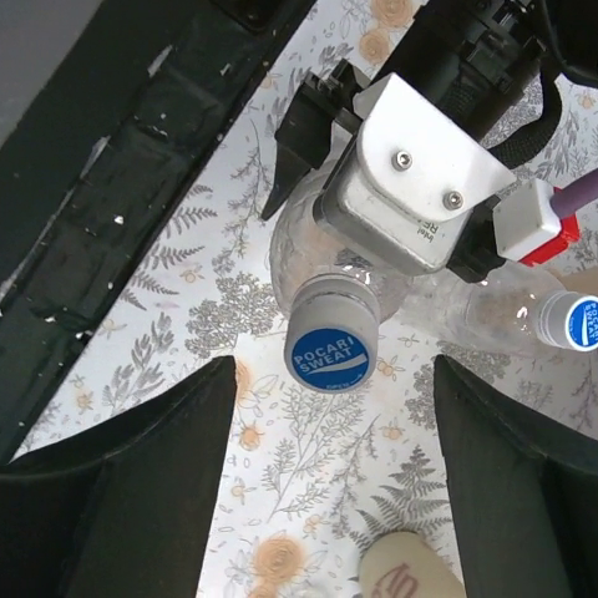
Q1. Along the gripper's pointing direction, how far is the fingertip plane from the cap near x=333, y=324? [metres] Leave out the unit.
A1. 0.010

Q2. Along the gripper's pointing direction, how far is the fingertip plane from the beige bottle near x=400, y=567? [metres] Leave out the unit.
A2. 0.013

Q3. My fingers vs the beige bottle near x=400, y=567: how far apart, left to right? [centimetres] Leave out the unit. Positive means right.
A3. +5.4

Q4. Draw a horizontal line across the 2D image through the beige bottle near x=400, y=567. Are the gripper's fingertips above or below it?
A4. above

